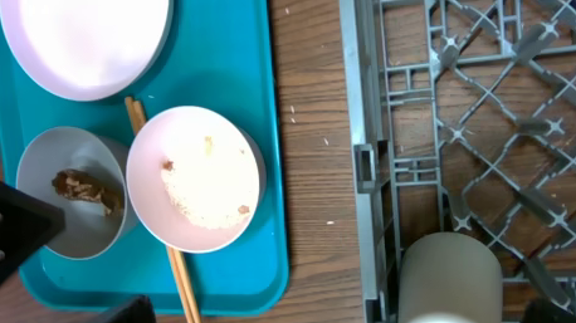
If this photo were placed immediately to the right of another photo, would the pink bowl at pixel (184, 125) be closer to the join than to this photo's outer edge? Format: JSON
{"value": "yes"}

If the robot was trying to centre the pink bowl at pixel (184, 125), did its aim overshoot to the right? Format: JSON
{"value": "yes"}

